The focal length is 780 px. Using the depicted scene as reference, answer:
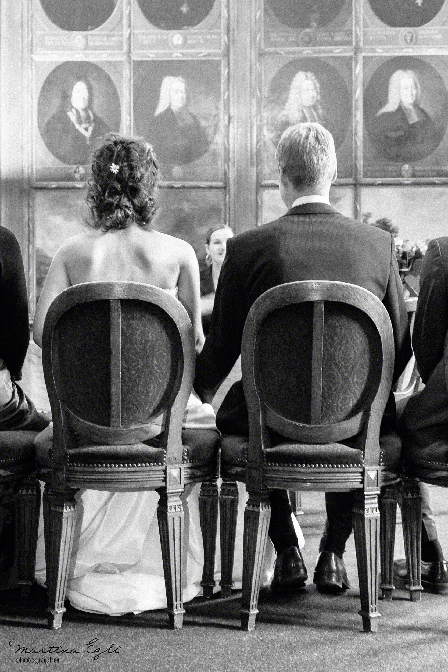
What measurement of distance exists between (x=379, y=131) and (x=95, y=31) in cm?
284

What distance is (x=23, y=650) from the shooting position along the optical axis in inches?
87.1

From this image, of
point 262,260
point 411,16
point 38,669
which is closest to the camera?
point 38,669

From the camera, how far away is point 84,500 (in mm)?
2896

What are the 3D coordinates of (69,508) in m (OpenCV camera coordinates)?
(-0.48, 0.54, 2.43)

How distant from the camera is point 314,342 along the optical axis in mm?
2273

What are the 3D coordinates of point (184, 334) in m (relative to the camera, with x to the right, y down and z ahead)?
(-0.12, 0.00, 2.39)

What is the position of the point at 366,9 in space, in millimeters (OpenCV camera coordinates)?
(1321, -3015, 7184)

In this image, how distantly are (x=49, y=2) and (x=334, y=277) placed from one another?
6.09 metres

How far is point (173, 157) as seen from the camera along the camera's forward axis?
7359 mm

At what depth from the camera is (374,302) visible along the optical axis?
2.29 meters

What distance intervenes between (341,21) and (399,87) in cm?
82

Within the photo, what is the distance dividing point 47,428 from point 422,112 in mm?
5671

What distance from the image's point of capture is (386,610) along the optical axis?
2.57m

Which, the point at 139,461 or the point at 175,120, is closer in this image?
the point at 139,461

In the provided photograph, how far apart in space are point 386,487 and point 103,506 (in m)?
1.04

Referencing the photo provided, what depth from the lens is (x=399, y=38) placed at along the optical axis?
23.6 ft

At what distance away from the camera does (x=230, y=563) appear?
2730 millimetres

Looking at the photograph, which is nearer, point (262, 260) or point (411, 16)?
point (262, 260)

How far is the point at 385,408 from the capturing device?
101 inches

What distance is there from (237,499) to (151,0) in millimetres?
5954

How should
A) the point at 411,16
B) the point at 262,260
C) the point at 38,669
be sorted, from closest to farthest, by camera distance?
the point at 38,669 → the point at 262,260 → the point at 411,16
